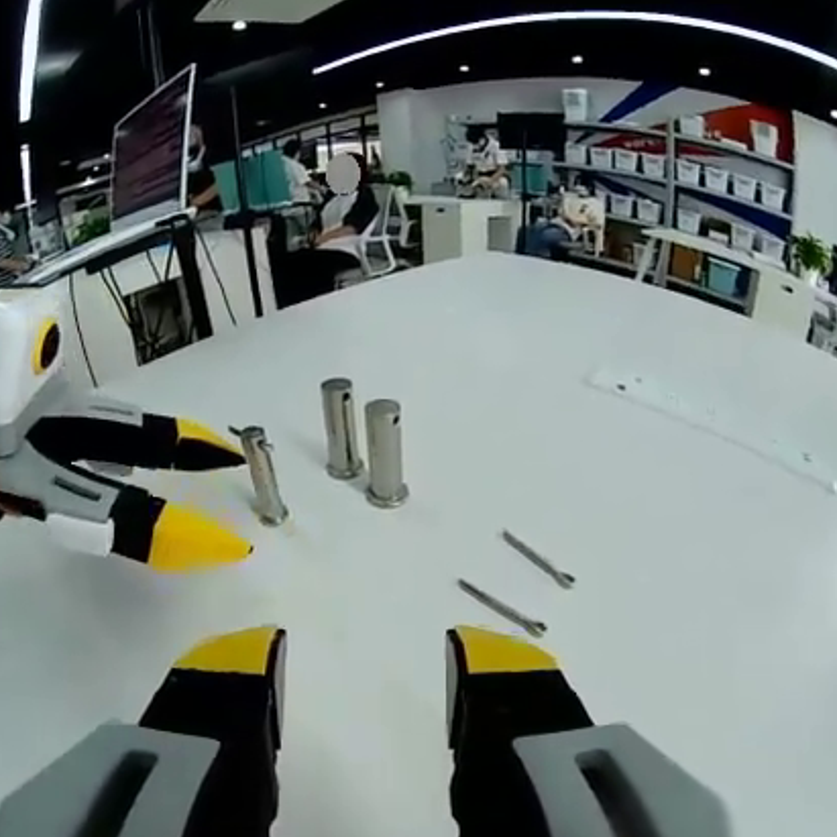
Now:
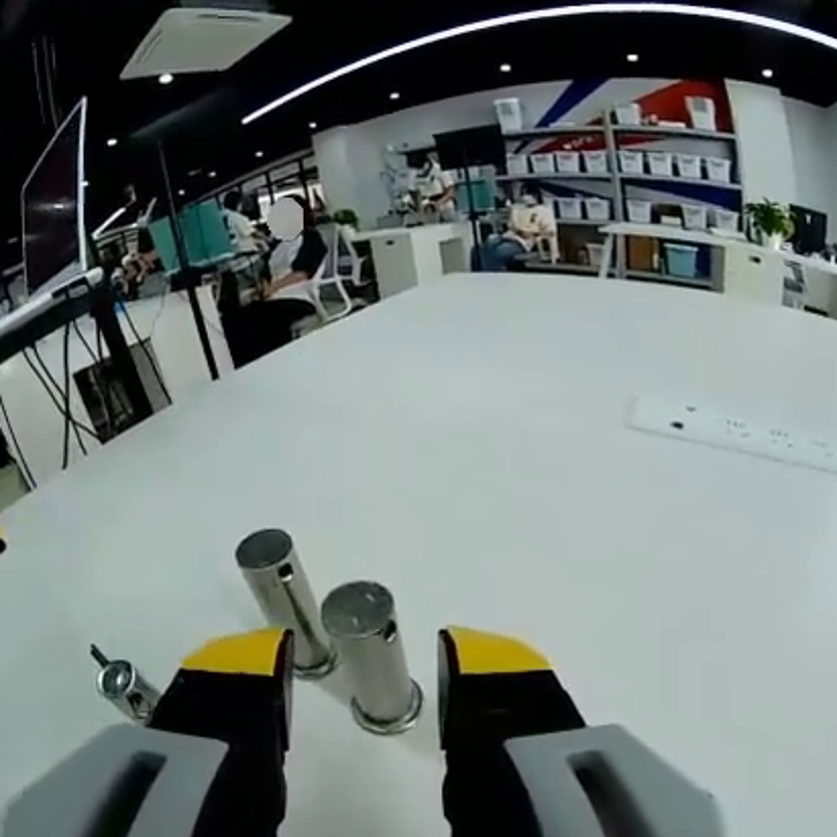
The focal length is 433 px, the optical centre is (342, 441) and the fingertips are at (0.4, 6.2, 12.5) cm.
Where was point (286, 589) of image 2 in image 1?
[343, 410]
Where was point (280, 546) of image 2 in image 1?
[343, 384]
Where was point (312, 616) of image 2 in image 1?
[353, 438]
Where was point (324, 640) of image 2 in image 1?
[356, 455]
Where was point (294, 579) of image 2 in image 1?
[349, 406]
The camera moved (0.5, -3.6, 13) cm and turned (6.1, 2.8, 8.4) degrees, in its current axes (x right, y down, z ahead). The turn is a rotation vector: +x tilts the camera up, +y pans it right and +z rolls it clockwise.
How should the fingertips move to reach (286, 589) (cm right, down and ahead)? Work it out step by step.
Same point in image 1: (343, 410)
Lens distortion: small
Without the rotation = (343, 410) rotated by (-6.1, -2.8, -8.4) degrees = (321, 458)
Shift in y = 458 - 589 = -131 px
Pixels from centre = 458 - 441 = 17 px
Depth = (focal length × move down - pixels from centre × move ahead) / shift = (433 × (-3.6) - 17 × 13) / (-131) = (-1558.8 - 221) / (-131) = -1779.8 / (-131) = 13.6 cm
Right of the camera ≈ -1.9 cm
Down from the camera ≈ 4.9 cm
From the fingertips = (right, down, depth) - fingertips = (-1.9, 4.9, 13.6) - (0.4, 6.2, 12.5) = (-2.3, -1.3, 1.1) cm
Between the fingers? maybe
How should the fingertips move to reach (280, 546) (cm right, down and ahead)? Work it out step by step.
Same point in image 1: (343, 384)
Lens distortion: small
Without the rotation = (343, 384) rotated by (-6.1, -2.8, -8.4) degrees = (317, 432)
Shift in y = 432 - 546 = -114 px
Pixels from centre = 432 - 441 = -9 px
Depth = (focal length × move down - pixels from centre × move ahead) / shift = (433 × (-3.6) - (-9) × 13) / (-114) = (-1558.8 - (-117)) / (-114) = -1441.8 / (-114) = 12.6 cm
Right of the camera ≈ -1.9 cm
Down from the camera ≈ 3.2 cm
From the fingertips = (right, down, depth) - fingertips = (-1.9, 3.2, 12.6) - (0.4, 6.2, 12.5) = (-2.3, -3.0, 0.1) cm
Between the fingers? no
